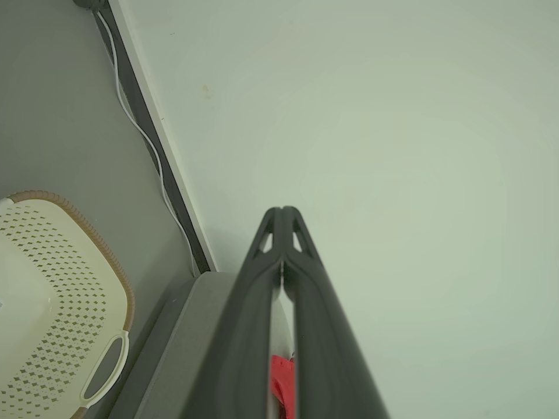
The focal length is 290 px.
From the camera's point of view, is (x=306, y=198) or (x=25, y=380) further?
(x=306, y=198)

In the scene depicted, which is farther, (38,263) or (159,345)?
(159,345)

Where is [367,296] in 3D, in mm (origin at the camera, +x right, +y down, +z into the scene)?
(270, 268, 897)

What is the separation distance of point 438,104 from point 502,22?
0.477 feet

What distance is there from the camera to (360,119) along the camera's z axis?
56.0 centimetres

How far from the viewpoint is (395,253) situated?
76.1 centimetres

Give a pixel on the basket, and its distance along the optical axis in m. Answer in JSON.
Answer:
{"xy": [15, 302], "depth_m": 0.382}

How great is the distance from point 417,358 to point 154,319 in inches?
36.57

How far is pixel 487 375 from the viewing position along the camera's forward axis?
1.008 m

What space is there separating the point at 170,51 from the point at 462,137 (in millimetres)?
583

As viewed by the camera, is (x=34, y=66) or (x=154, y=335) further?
(x=154, y=335)

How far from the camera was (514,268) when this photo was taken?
0.717 m

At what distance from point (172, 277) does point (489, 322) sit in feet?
3.015

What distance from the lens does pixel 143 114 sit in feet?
2.009

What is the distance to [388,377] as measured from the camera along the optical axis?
118.6 centimetres

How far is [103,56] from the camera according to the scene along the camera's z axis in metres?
0.520

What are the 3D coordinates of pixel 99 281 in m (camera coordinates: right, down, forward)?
(-0.270, 0.109, 0.417)

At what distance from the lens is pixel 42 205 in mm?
301
